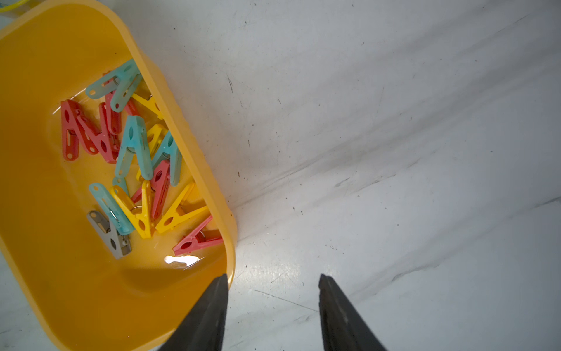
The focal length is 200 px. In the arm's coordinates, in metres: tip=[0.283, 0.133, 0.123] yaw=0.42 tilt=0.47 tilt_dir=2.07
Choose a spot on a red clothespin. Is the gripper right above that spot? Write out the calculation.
Red clothespin: at (193, 242)
Spot straight below the gripper: (280, 227)
Offset right in the picture ≈ -0.085 m
Offset up in the picture ≈ -0.011 m
Picture right, in the arm's axes = (cos(yaw), sin(yaw)) = (cos(0.42), sin(0.42)) = (0.913, 0.408)
Picture up, in the arm's axes = (-sin(yaw), cos(yaw)) = (-0.408, 0.913)
Move = offset right × picture right + offset up × picture up = -0.085 × (0.913, 0.408) + (-0.011) × (-0.408, 0.913) = (-0.073, -0.045) m
New position = tip + move = (0.283, 0.133) + (-0.073, -0.045) = (0.210, 0.088) m
Length of the move = √((-0.073)² + (-0.045)²) = 0.086 m
Lined up (within 0.02 m)? 0.086 ≥ 0.02, so no
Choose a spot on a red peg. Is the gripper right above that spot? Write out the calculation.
Red peg: at (160, 179)
Spot straight below the gripper: (280, 227)
Offset right in the picture ≈ -0.117 m
Offset up in the picture ≈ 0.046 m
Picture right, in the arm's axes = (cos(yaw), sin(yaw)) = (cos(0.42), sin(0.42)) = (0.913, 0.408)
Picture up, in the arm's axes = (-sin(yaw), cos(yaw)) = (-0.408, 0.913)
Move = offset right × picture right + offset up × picture up = -0.117 × (0.913, 0.408) + 0.046 × (-0.408, 0.913) = (-0.126, -0.006) m
New position = tip + move = (0.283, 0.133) + (-0.126, -0.006) = (0.157, 0.127) m
Length of the move = √((-0.126)² + (-0.006)²) = 0.126 m
Lined up (within 0.02 m)? 0.126 ≥ 0.02, so no
